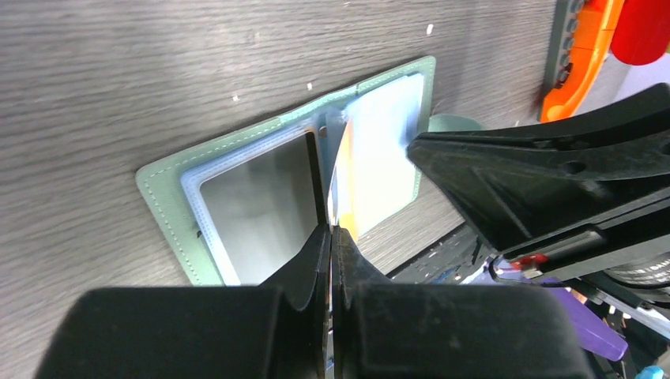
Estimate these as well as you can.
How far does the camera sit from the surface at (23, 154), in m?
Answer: 0.096 metres
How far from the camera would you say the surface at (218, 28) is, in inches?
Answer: 4.5 inches
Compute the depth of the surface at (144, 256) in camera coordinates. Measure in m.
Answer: 0.135 metres
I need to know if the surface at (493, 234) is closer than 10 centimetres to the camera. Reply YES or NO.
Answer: NO
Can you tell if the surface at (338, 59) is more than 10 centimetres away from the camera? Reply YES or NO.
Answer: YES
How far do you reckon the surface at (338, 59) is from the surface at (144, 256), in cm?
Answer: 11.6 centimetres
